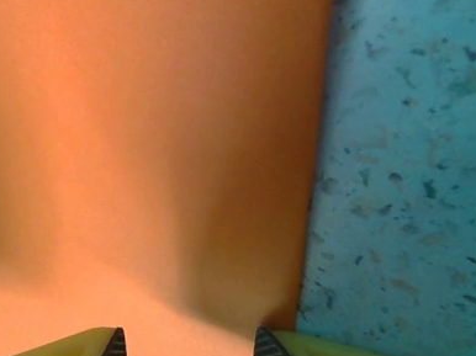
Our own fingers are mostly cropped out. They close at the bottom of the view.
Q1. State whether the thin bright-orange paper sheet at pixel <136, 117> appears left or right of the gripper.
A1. left

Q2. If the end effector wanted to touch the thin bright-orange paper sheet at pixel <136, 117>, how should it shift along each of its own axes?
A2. 0.5 in left, 1.6 in up, 0.8 in forward

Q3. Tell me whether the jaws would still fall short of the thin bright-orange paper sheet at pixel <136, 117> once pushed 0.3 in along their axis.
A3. Yes

